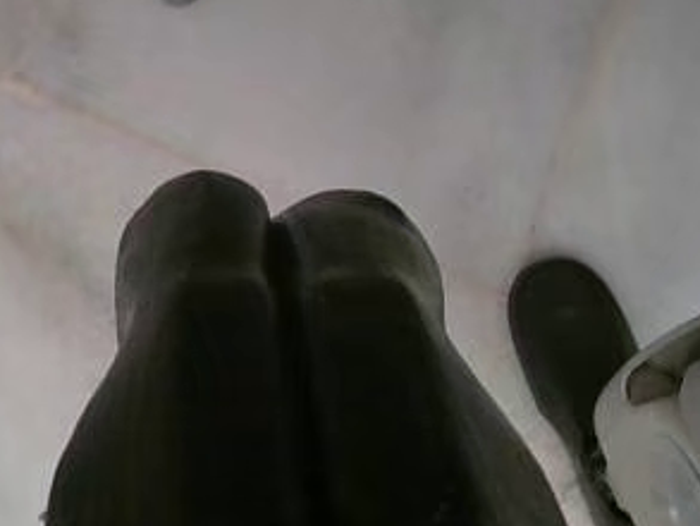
From where the camera stands, is pixel (691,484) or pixel (132,111) closer?
1. pixel (691,484) 2. pixel (132,111)

1.

If I'm looking through this camera, how far away is pixel (593,218)?
1. 36 inches 2. 25 inches

2.

How far would I have to move to get from pixel (1,156) to pixel (593,218) in a straight line?
1. 27 inches 2. 16 inches 3. 5 inches 4. 9 inches

2.

i need the depth for pixel (443,44)
1. 25 inches 2. 12 inches

1.

Estimate how far pixel (691,484) lies from pixel (132,111) in the physical scene.
1. 8 inches 2. 17 inches 3. 4 inches

2.

Now find how far pixel (8,41) is from pixel (443,44).
1. 12 inches 2. 6 inches 3. 23 inches

1.

